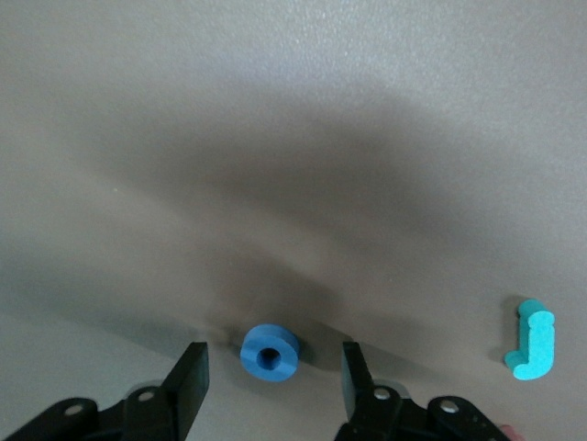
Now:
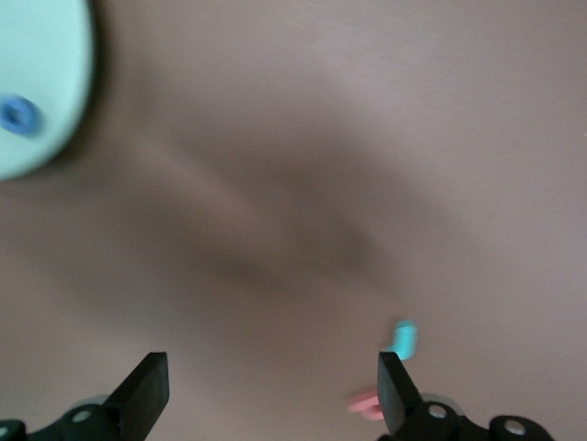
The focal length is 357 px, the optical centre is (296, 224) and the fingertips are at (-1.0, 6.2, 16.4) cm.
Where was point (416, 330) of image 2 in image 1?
[552, 318]
